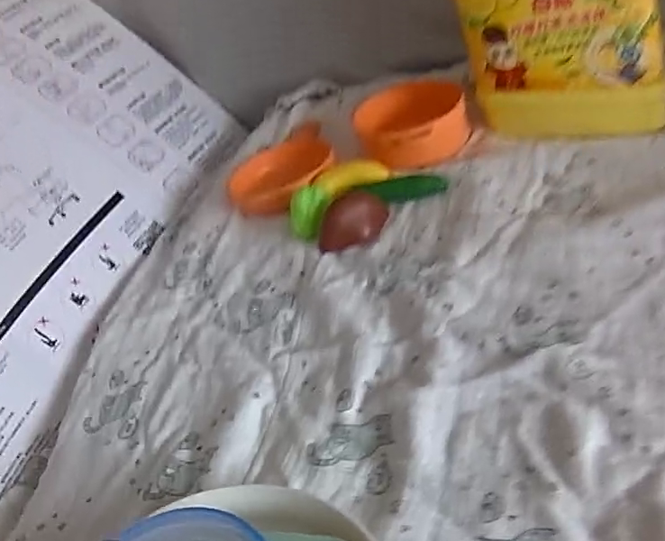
Q: distance point (x=141, y=70) and point (x=31, y=384)
1. 410 millimeters
2. 257 millimeters
A: 1
Q: distance from camera to point (x=240, y=233)?
1. 544 millimeters
2. 289 millimeters
A: 1
Q: Compute the depth of point (x=141, y=70) in camera coordinates.
1. 1568 millimeters
2. 354 millimeters
3. 168 millimeters
4. 745 millimeters
A: 4
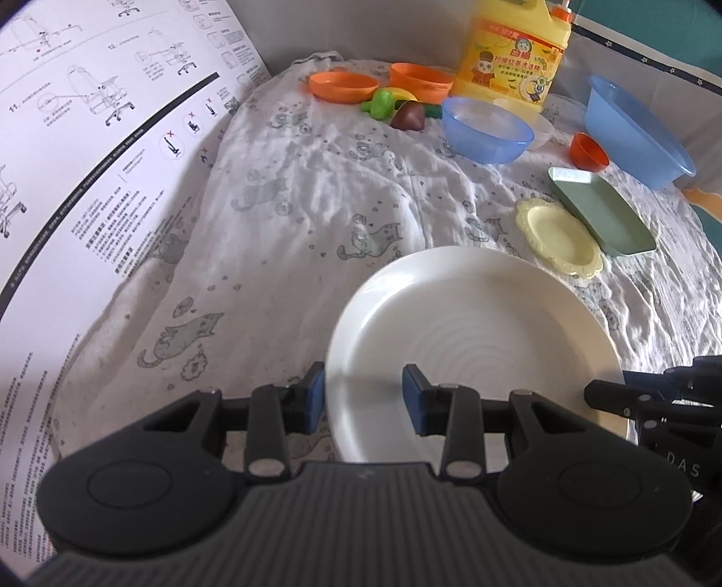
Q: distance point (x=209, y=230) and point (x=152, y=433)
1. 132 millimeters
2. 200 millimeters
A: 2
Q: distance from camera to point (x=433, y=195)?
1. 152 millimeters
2. 82 millimeters
3. 282 millimeters
A: 3
Q: Compute the depth of point (x=320, y=127) in camera coordinates.
1. 335 millimeters
2. 98 millimeters
3. 181 millimeters
4. 53 millimeters
A: 1
